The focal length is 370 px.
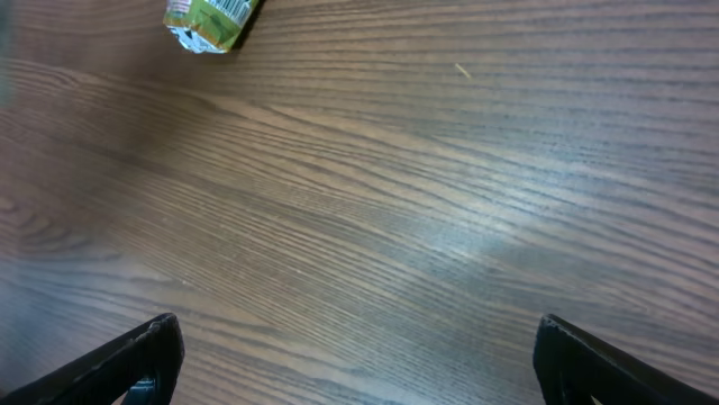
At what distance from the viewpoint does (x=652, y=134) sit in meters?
0.199

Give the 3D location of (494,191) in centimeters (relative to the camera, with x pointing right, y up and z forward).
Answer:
(8.6, 0.6, 22.6)

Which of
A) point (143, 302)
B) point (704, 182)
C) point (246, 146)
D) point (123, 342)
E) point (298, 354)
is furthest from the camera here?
point (143, 302)

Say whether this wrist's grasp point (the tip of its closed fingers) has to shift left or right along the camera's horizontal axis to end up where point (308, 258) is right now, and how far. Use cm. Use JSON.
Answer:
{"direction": "left", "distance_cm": 3.5}

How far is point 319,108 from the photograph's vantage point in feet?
0.909

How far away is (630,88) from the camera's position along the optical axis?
205 mm

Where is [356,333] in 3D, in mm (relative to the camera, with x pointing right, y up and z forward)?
(0, -90, 248)

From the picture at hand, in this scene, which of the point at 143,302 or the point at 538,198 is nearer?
the point at 538,198

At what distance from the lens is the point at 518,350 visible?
21.1 centimetres

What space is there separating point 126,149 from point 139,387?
0.334 meters

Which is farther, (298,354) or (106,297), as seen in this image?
(106,297)

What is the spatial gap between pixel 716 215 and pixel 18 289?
592 mm

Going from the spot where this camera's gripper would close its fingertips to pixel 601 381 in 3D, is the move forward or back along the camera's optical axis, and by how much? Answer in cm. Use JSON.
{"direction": "back", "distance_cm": 2.5}

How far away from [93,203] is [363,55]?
302mm

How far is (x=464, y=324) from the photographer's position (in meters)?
0.223

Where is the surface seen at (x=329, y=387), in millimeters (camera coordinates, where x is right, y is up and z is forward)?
(-18, -129, 250)

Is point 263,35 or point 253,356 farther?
point 263,35

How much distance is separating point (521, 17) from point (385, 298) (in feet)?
0.662

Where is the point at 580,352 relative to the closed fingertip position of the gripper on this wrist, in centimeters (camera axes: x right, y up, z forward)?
(4.7, 0.3, -1.9)

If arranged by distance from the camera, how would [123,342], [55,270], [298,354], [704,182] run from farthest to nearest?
[55,270] > [298,354] > [704,182] > [123,342]

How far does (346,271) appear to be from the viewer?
0.838 feet

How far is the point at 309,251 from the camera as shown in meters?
0.267

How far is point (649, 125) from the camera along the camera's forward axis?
0.656ft

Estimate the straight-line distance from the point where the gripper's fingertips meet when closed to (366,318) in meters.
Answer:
0.158

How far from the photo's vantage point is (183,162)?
321mm

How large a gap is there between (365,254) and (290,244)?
0.060 meters

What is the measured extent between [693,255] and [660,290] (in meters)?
0.024
